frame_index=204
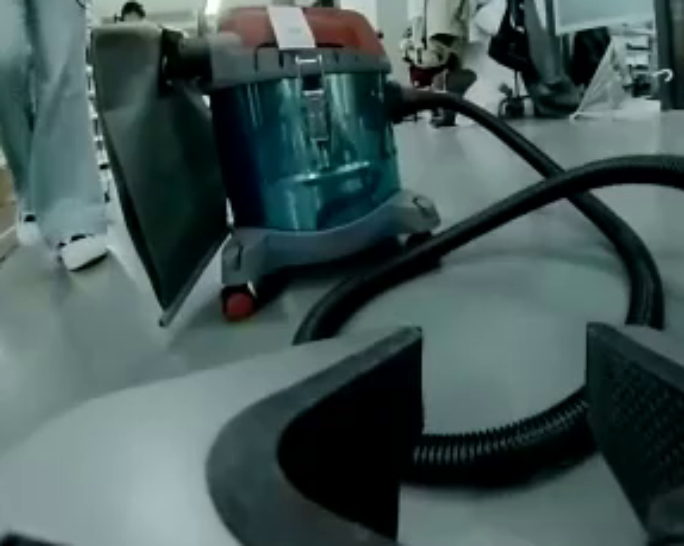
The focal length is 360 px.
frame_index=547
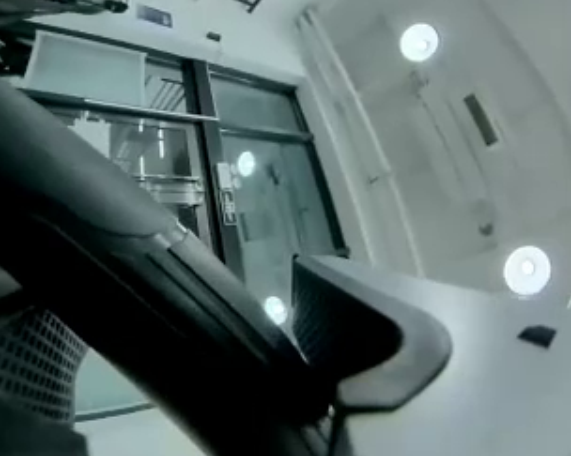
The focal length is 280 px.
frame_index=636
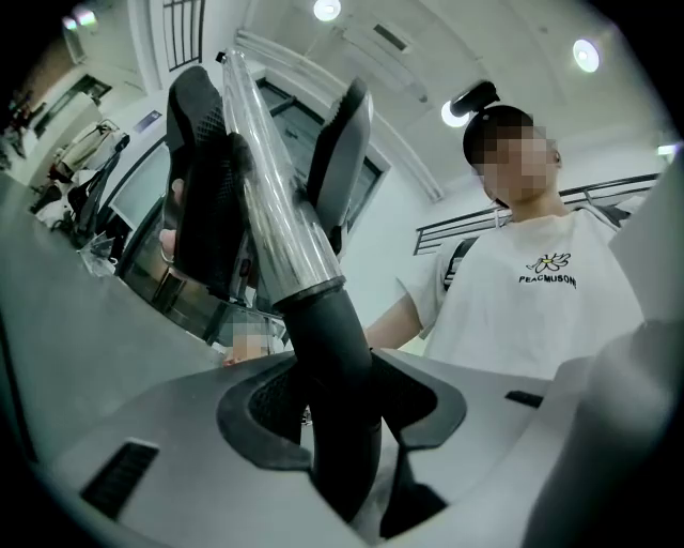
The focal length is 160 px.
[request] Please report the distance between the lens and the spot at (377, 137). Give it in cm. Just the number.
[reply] 296.2
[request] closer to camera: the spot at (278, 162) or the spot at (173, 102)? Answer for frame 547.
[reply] spot at (173, 102)
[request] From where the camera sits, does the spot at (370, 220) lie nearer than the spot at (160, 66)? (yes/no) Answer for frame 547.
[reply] no
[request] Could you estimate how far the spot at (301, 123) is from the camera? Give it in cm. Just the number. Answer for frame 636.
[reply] 263.5
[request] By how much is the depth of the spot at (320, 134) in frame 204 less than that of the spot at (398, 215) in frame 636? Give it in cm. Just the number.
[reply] 263.4
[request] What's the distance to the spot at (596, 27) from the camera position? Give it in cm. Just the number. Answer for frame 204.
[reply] 173.2
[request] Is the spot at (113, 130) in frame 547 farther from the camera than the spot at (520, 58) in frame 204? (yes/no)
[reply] yes
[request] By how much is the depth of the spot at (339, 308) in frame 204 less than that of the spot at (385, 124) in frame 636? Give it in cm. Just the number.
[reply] 214.3
